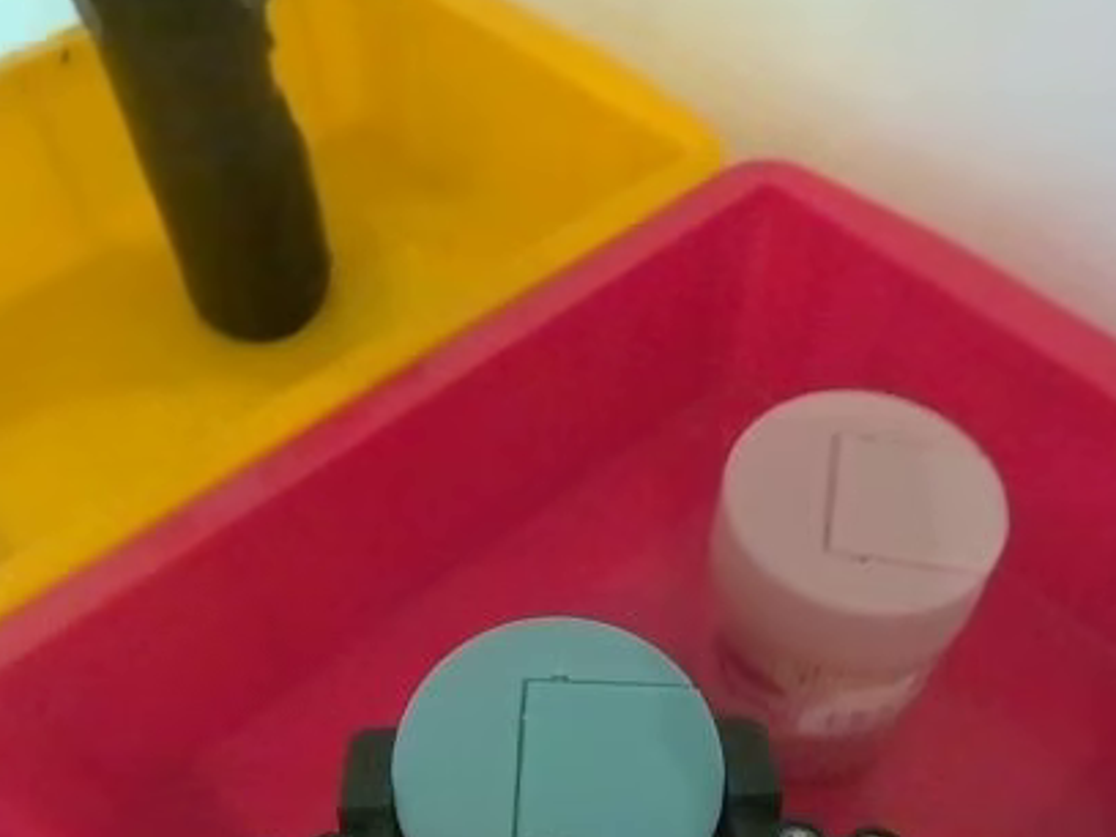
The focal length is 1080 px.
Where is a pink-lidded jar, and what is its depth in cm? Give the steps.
Location: (862, 523)
Edge pixels: (721, 502), (945, 649)
Apparent size = √((945 - 721)² + (649 - 502)²) = 268 px
Real size ≈ 4.8 cm
Depth = focal length · real size / apparent size = 1080 · 4.8 / 268 = 19.3 cm
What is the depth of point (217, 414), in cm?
31.6
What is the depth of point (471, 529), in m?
0.272
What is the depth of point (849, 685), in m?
0.200
